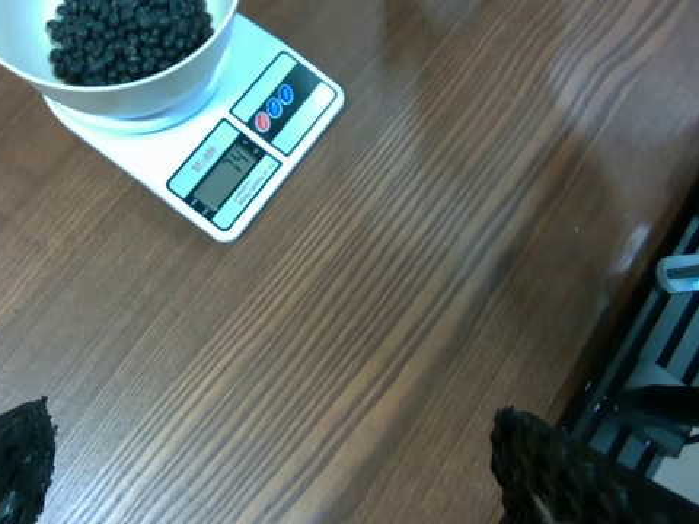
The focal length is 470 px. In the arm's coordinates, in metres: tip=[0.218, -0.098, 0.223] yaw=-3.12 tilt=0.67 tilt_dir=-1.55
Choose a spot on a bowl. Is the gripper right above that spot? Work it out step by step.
Bowl: pixel (6, 22)
Where the gripper would land: (279, 385)
Error right in the picture: about -0.177 m
Error up in the picture: about 0.224 m
Picture right, in the arm's axes = (cos(yaw), sin(yaw)) = (cos(-3.12), sin(-3.12)) = (-1.000, -0.022)
Picture up, in the arm's axes = (-sin(yaw), cos(yaw)) = (0.022, -1.000)
Move = error right * picture right + error up * picture up = -0.177 * (-1.000, -0.022) + 0.224 * (0.022, -1.000) = (0.182, -0.220) m
New position = tip + move = (0.218, -0.098) + (0.182, -0.220) = (0.400, -0.318) m
Length of the move = sqrt(0.182^2 + (-0.220)^2) = 0.286 m
Lined up (within 0.02 m)? 0.286 >= 0.02, so no
